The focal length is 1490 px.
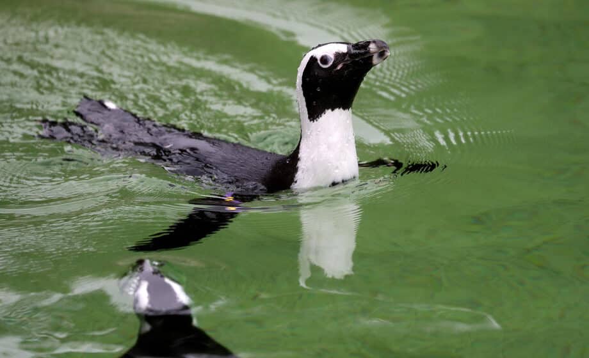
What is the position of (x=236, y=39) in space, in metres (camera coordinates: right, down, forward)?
(-0.61, -1.47, 15.62)

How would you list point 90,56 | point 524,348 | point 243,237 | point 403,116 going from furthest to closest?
point 90,56 > point 403,116 > point 243,237 > point 524,348

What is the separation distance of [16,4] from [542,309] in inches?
452

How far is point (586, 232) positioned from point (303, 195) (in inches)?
75.8

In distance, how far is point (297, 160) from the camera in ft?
30.9

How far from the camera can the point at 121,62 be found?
48.1 ft

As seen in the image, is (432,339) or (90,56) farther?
(90,56)

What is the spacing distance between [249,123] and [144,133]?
64.3 inches

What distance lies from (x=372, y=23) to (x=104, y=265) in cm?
852

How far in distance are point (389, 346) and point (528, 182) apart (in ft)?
11.8

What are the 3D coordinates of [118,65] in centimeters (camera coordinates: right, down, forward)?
(-172, -111, 1457)

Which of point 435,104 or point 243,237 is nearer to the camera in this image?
point 243,237

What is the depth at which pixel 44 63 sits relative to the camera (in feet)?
47.7

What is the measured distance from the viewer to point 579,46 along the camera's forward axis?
13.8 meters

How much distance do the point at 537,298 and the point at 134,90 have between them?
7.35 meters

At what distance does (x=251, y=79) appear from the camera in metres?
13.9

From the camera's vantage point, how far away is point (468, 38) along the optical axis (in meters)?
14.9

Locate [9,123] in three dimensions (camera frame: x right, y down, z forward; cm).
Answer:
(-234, -46, 1221)

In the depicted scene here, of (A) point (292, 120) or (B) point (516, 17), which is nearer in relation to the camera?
(A) point (292, 120)

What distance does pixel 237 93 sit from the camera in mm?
13508

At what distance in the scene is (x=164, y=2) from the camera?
1748cm

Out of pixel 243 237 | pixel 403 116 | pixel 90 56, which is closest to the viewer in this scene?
pixel 243 237

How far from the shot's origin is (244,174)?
32.1ft
